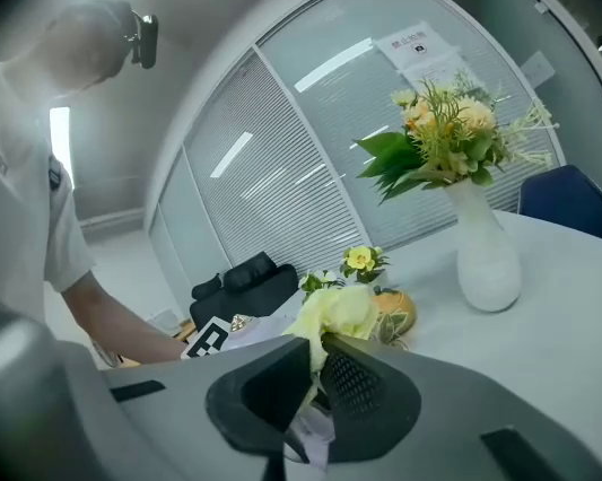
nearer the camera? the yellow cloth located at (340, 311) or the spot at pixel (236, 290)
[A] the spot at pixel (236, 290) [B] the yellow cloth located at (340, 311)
B
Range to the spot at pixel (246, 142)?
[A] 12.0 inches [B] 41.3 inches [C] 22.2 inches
B
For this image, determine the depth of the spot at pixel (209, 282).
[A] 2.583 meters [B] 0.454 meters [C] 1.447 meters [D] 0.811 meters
C
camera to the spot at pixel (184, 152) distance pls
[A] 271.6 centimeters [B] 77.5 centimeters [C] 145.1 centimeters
C
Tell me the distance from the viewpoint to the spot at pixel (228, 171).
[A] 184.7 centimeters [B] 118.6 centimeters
B
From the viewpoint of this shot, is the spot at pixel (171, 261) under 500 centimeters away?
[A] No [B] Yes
B
